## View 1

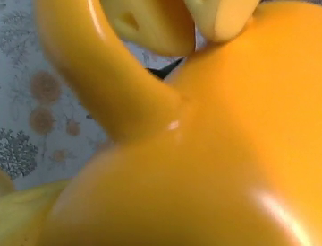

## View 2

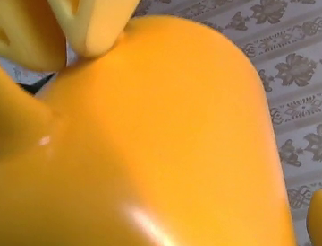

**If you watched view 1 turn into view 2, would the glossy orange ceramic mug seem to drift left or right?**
Left.

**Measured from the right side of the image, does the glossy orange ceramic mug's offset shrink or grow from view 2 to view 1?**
Shrink.

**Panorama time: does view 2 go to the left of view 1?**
No.

